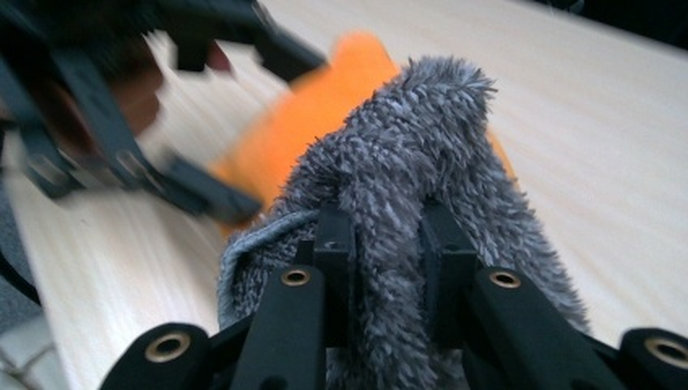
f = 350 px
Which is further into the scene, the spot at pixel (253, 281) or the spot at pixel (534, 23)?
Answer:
The spot at pixel (534, 23) lies farther out.
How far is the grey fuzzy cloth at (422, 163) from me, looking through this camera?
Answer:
About 0.084 m.
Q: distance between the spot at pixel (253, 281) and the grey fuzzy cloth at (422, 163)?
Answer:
My estimate is 0.055 m.
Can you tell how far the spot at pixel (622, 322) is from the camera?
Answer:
Roughly 0.181 m from the viewpoint.
